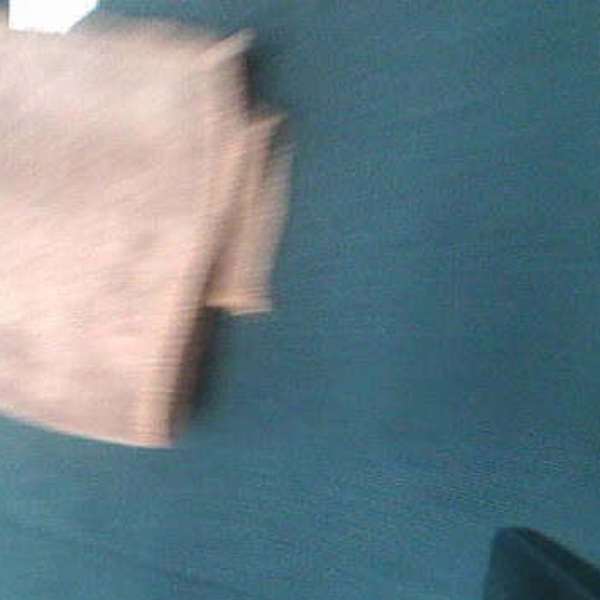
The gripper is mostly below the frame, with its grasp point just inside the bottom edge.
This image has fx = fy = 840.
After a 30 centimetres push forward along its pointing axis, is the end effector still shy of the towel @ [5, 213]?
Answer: no
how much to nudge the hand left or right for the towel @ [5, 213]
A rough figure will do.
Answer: 6 centimetres left
